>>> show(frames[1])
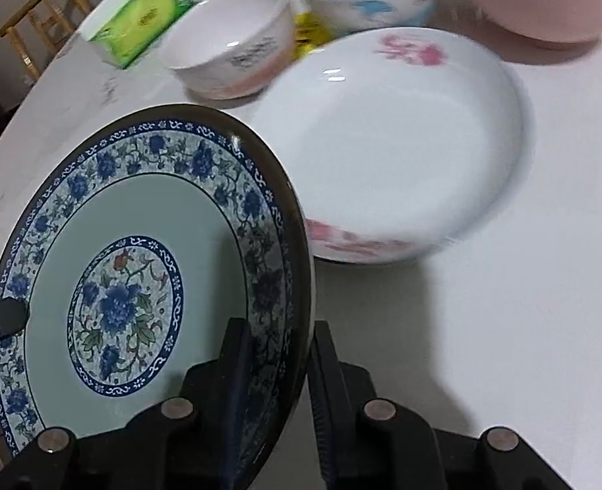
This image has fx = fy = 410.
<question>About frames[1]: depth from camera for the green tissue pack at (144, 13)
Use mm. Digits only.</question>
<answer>418</answer>
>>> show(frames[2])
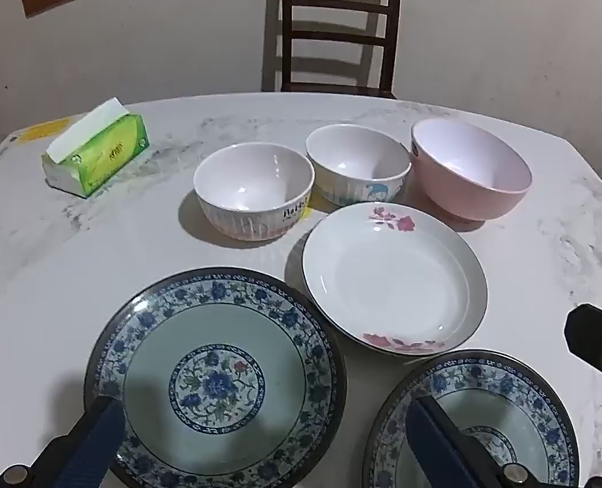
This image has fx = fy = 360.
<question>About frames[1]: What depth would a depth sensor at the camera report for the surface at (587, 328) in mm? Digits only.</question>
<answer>148</answer>
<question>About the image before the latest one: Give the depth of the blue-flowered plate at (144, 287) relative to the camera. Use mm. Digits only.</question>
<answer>161</answer>
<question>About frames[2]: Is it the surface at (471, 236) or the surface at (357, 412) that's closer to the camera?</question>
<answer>surface at (357, 412)</answer>
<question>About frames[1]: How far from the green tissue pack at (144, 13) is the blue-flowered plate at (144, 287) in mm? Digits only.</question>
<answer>419</answer>
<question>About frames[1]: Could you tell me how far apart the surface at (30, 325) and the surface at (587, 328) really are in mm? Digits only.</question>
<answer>276</answer>
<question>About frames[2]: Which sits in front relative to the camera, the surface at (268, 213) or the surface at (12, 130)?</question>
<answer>surface at (268, 213)</answer>
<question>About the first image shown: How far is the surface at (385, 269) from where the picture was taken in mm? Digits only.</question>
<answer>202</answer>
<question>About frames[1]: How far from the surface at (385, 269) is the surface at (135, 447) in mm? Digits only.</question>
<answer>158</answer>
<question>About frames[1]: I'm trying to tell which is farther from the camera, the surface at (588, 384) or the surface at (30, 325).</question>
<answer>surface at (30, 325)</answer>
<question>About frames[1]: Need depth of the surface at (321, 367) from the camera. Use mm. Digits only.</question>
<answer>97</answer>
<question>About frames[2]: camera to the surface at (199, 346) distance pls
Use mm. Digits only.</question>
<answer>265</answer>
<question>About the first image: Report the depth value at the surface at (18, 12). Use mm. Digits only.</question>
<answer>1069</answer>
